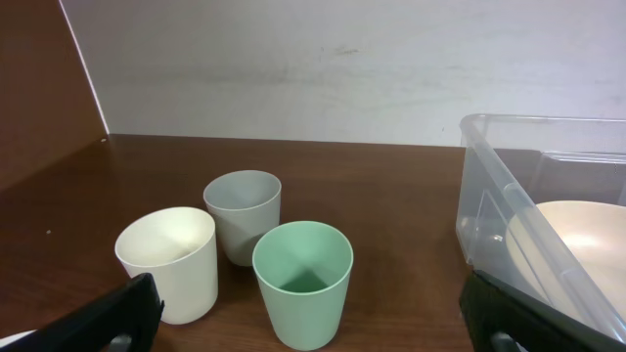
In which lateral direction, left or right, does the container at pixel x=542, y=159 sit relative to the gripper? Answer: right
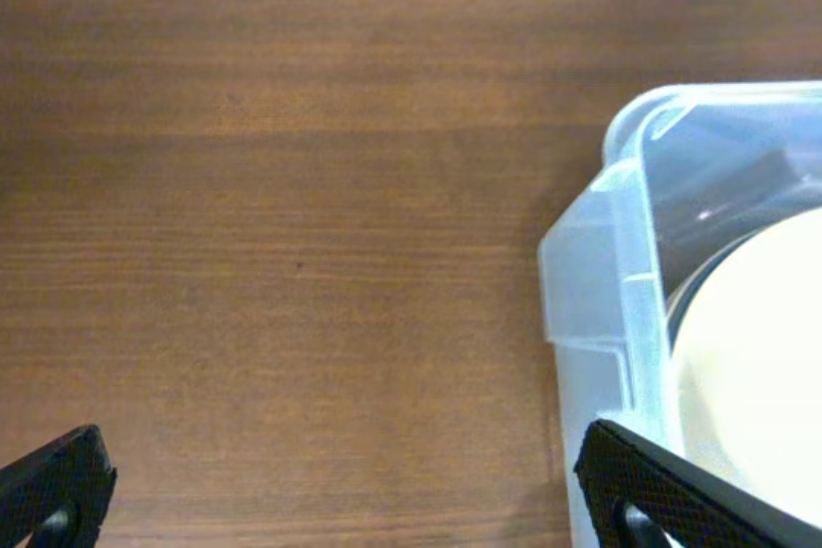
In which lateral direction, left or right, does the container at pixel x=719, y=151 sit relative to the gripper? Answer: right
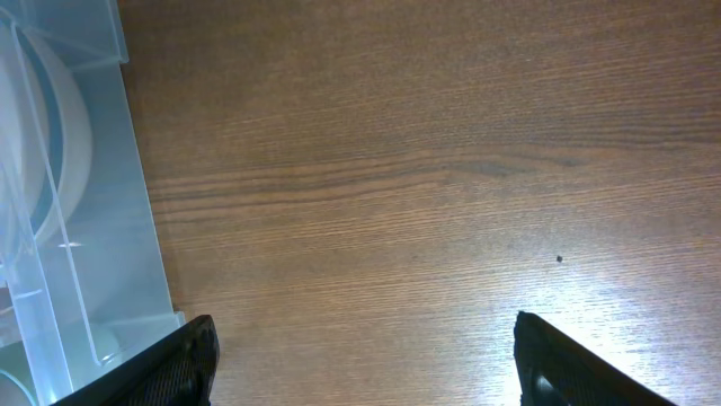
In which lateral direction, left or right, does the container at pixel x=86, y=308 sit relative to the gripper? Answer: left
